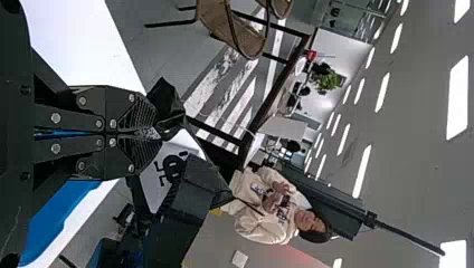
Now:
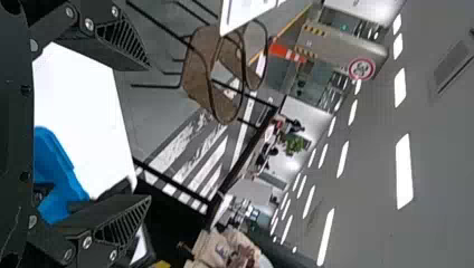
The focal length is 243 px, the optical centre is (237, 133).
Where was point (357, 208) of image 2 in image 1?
[397, 142]
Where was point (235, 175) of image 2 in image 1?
[265, 113]
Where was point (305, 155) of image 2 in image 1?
[340, 92]
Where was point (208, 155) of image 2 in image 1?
[237, 98]
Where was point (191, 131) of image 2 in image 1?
[217, 73]
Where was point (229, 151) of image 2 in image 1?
[259, 93]
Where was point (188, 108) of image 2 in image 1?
[211, 49]
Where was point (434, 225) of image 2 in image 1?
out of view
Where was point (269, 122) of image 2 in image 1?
[301, 53]
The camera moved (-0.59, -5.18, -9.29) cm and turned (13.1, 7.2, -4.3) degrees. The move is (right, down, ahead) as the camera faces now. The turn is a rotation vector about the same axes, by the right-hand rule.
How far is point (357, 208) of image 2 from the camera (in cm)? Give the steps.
In image 1: (397, 142)
Lens distortion: small
Corrected for the turn = (397, 142) rotated by (-13.1, -7.2, 4.3) degrees = (358, 207)
Shift in x = 358 − 357 = 1 px, too small to triangulate
Depth ≈ 421.5 cm
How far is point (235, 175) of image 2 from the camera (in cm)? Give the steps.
In image 1: (265, 113)
Lens distortion: small
Corrected for the turn = (265, 113) rotated by (-13.1, -7.2, 4.3) degrees = (234, 170)
Shift in y = 170 − 175 = -5 px, too small to triangulate
Depth ≈ 154.8 cm
